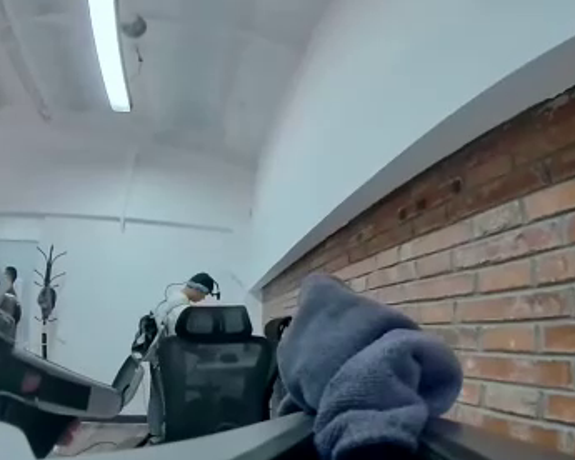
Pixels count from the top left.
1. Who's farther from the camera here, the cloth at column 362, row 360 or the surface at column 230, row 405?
the surface at column 230, row 405
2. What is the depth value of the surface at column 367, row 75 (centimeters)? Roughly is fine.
about 77 centimeters
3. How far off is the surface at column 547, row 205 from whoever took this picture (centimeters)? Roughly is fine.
about 29 centimeters
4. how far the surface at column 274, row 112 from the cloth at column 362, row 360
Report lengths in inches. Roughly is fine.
about 117 inches
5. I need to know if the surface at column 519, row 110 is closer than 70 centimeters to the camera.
yes
